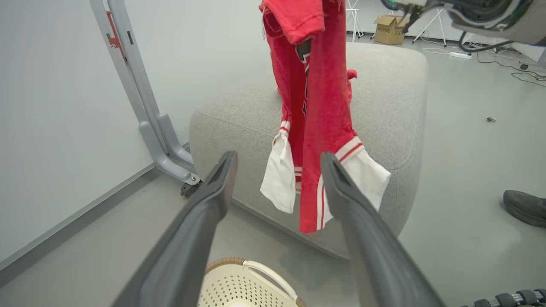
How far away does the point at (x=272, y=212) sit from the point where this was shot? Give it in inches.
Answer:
About 19 in.
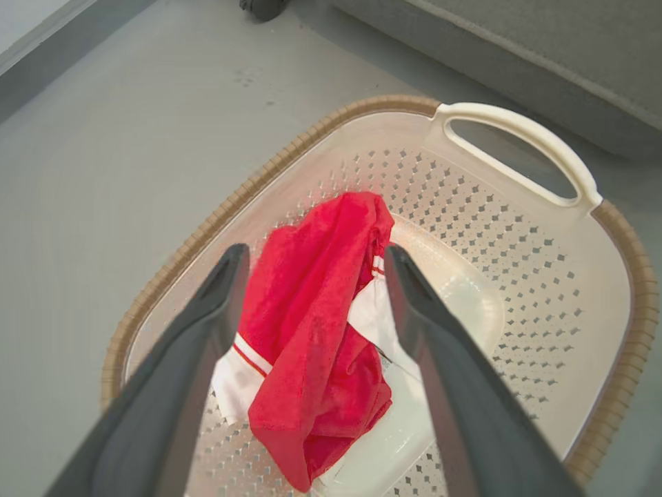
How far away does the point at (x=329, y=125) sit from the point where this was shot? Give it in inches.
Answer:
About 9 in.
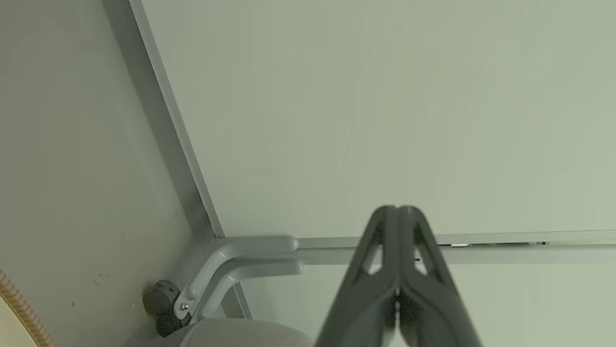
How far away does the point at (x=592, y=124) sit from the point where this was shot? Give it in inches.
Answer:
About 26 in.
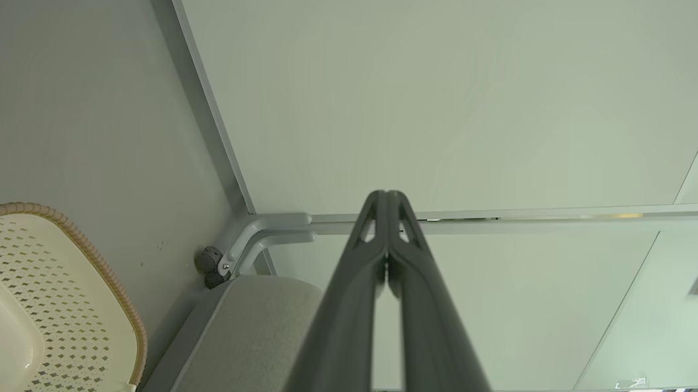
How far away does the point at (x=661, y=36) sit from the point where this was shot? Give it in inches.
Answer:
About 21 in.
